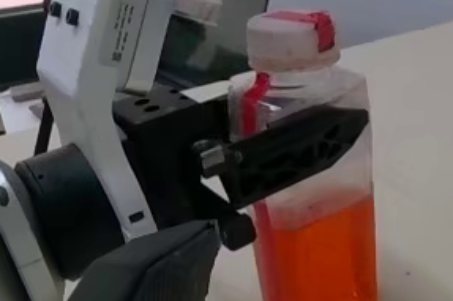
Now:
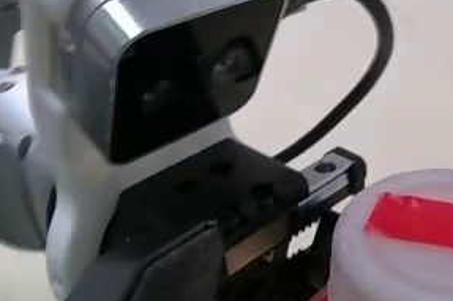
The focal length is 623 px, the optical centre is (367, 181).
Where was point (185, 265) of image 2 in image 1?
on the gripper
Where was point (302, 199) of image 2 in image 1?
moved
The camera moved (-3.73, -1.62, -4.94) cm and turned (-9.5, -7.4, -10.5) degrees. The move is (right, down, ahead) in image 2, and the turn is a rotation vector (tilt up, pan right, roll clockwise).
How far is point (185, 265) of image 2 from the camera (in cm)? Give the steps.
In image 1: it moves with the camera, so can't triangulate
Estimated depth ≈ 8.7 cm
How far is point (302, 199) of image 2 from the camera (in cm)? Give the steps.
In image 1: it moved, so can't triangulate
Estimated depth ≈ 16.2 cm
